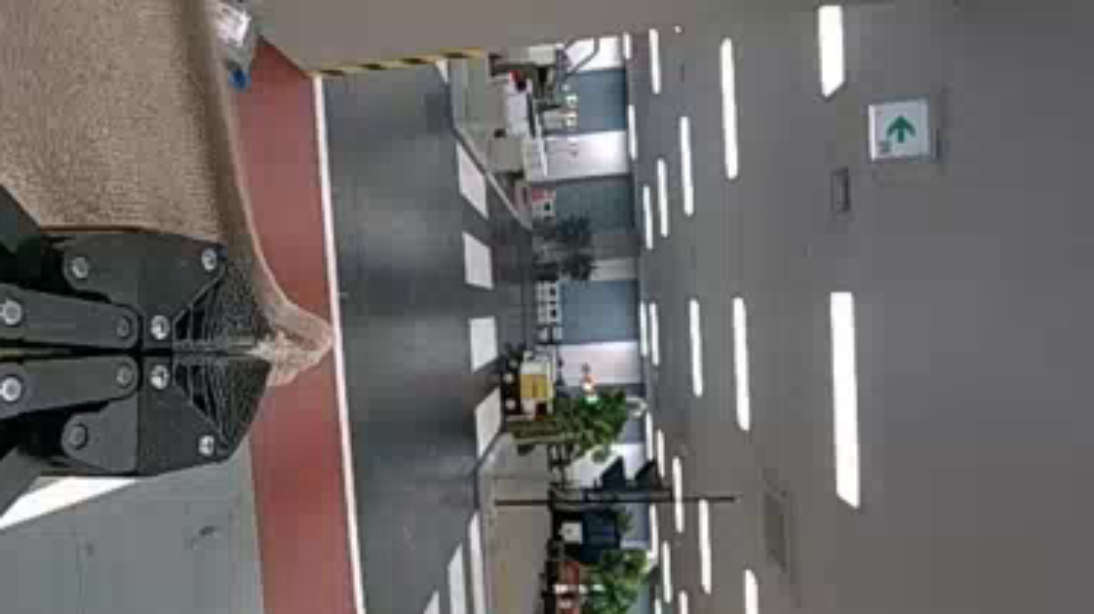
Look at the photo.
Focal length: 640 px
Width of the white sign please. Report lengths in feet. 0.7 ft
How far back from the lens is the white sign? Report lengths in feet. 8.6 ft
